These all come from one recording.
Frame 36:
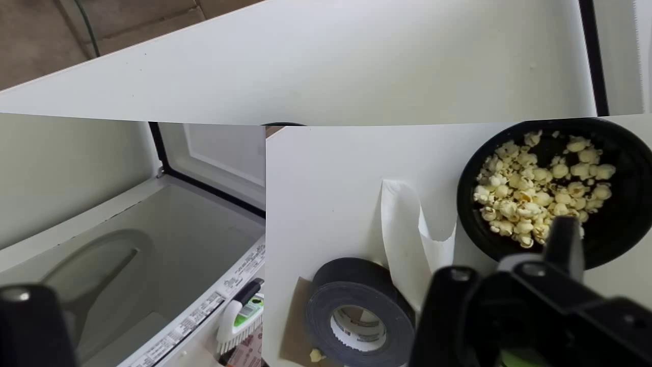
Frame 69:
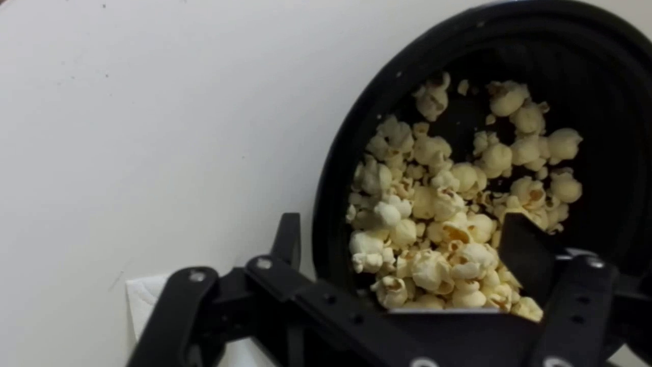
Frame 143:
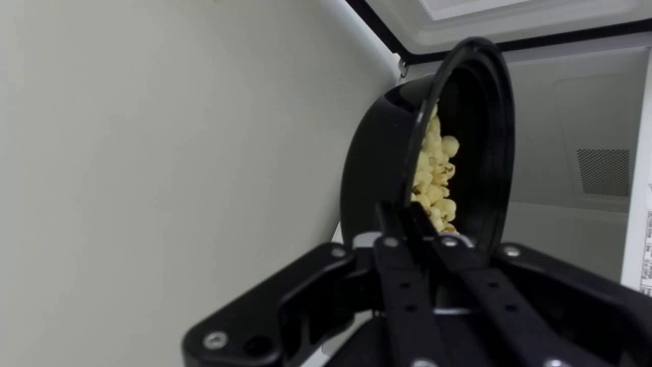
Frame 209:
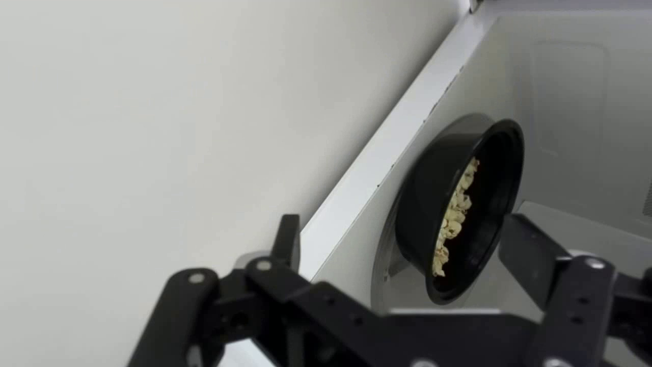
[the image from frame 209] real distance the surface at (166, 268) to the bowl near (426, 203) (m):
0.208
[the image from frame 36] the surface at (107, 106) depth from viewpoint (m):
0.384
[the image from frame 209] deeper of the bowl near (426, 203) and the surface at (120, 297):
bowl near (426, 203)
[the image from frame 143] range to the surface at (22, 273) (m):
0.223
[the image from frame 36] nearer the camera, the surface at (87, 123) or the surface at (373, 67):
surface at (87, 123)
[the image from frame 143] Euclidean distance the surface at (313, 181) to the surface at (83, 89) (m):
0.231
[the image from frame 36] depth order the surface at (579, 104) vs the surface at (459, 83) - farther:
surface at (579, 104)
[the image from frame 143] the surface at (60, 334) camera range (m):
0.242
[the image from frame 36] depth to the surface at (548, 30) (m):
0.545
